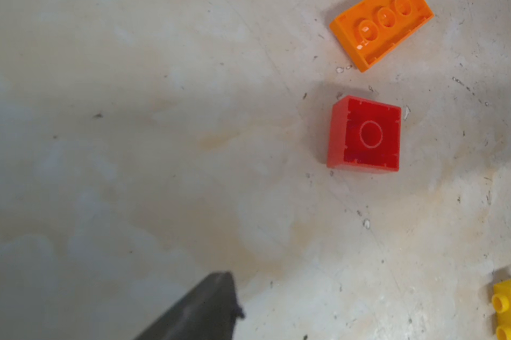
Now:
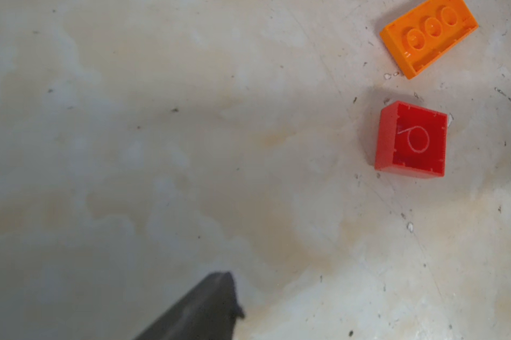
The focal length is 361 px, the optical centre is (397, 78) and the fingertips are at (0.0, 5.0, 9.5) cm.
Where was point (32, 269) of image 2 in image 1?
out of view
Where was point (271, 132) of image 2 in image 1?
[211, 134]
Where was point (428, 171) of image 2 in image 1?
[382, 166]
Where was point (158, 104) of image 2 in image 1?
[78, 109]
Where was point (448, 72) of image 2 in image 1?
[404, 63]
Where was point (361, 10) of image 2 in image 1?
[309, 1]
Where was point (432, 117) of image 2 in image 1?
[385, 111]
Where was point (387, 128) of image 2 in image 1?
[338, 125]
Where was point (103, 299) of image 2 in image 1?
[18, 329]
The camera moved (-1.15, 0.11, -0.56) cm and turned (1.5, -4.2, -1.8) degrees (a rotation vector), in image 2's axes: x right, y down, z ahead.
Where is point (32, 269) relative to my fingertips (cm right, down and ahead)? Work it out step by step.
In image 1: out of view, so can't triangulate
Depth: about 12.2 cm
Right of the camera: about -12.4 cm
Down from the camera: about 6.0 cm
Offset = (right, down, depth) - fingertips = (-12.4, 6.0, 12.2) - (0.0, 5.0, 9.5) = (-12.4, 1.0, 2.7) cm
Is that point where the fingertips would close? no
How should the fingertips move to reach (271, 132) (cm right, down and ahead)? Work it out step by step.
In image 1: (211, 134)
Lens distortion: small
Without the rotation = (211, 134) rotated by (-1.5, 4.2, 1.8) degrees = (241, 136)
Disparity in x = 241 - 271 = -30 px
Pixels from centre = 241 - 397 = -156 px
Depth = (focal length * move right - pixels from centre * move ahead) / disparity = (361 * (-1.15) - (-156) * (-0.56)) / (-30) = (-415.15 - 87.36) / (-30) = -502.51 / (-30) = 16.8 cm
Right of the camera = (x - centre x) * depth / focal length = (271 - 397) * 16.8 / 361 = -5.9 cm
Down from the camera = (y - centre y) * depth / focal length = (132 - 78) * 16.8 / 361 = 2.5 cm
Offset = (right, down, depth) - fingertips = (-5.9, 2.5, 16.8) - (0.0, 5.0, 9.5) = (-5.9, -2.5, 7.3) cm
Is that point where the fingertips would close? no
